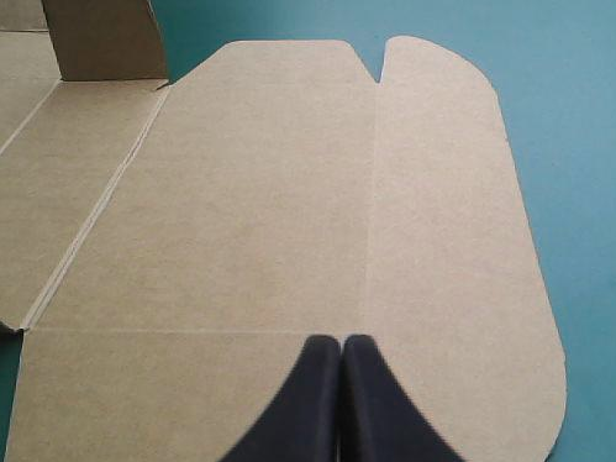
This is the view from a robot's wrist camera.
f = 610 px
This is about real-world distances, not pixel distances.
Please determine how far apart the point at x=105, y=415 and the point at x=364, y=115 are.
~23.9 centimeters
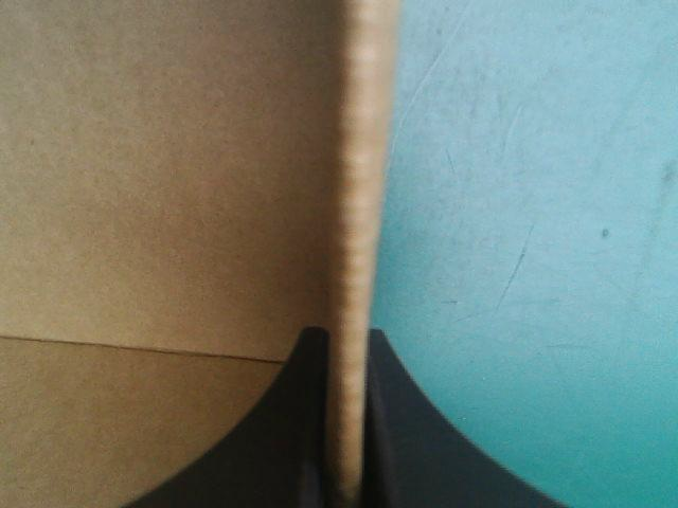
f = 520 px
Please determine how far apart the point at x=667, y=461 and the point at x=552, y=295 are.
~9.6 centimeters
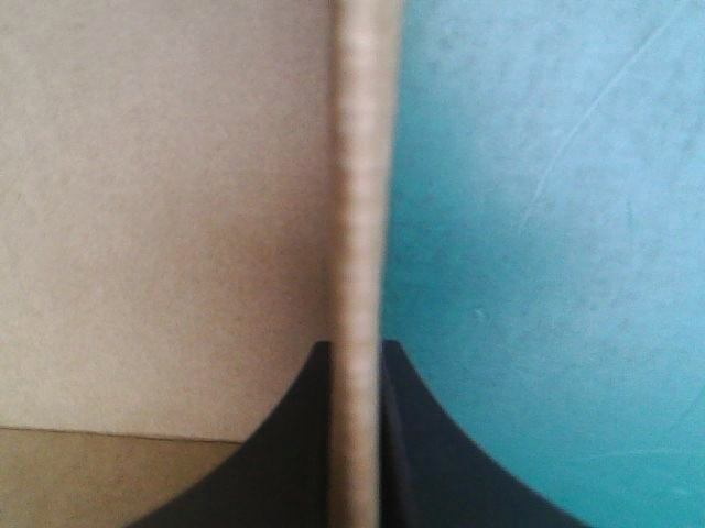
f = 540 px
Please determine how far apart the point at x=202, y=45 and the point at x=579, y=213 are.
~11.3 centimeters
